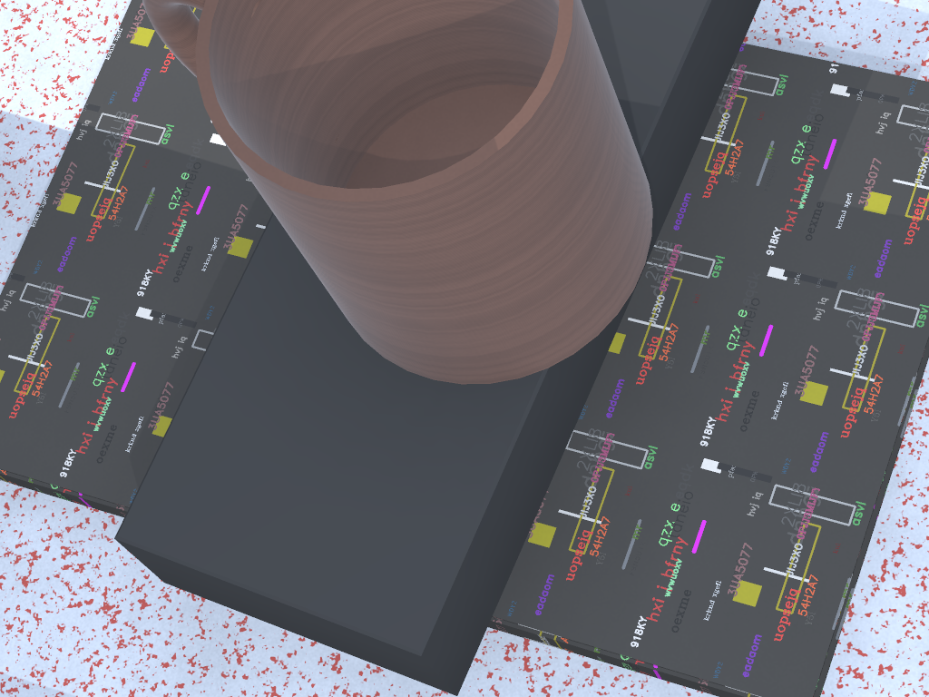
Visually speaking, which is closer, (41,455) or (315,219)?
(315,219)

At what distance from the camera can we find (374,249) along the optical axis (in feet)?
1.747

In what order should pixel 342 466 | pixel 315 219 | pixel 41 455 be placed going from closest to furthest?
pixel 315 219 → pixel 342 466 → pixel 41 455

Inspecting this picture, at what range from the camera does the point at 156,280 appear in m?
0.677

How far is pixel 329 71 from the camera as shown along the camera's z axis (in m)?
0.594

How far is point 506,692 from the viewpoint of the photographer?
619 millimetres

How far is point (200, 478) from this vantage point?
609 mm

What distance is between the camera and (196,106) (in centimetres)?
69.5

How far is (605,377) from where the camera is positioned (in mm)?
635

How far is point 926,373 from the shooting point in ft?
2.054

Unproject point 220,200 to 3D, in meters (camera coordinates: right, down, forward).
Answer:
(-0.066, -0.040, 0.682)

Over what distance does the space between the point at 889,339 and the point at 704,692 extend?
0.099 m

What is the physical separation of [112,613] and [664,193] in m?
0.180

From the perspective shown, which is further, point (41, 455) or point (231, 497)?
point (41, 455)

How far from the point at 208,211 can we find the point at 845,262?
0.569ft

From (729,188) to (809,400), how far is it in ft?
0.207

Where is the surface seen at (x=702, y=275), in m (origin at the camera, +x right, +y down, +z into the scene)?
(0.061, -0.019, 0.640)

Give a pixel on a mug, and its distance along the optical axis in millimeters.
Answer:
(412, 109), 629 millimeters
